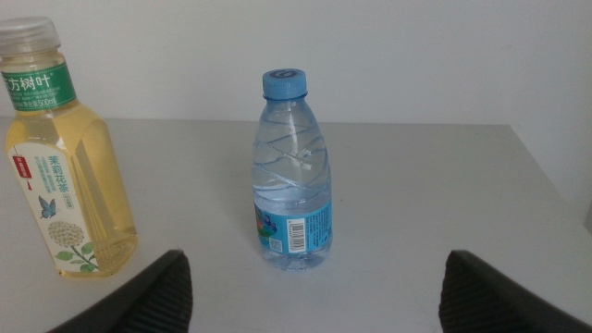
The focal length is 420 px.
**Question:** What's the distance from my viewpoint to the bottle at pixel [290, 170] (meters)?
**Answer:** ~0.315 m

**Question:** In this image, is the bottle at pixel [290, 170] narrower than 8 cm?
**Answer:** yes

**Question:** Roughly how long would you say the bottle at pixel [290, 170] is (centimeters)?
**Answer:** ~16.3 cm

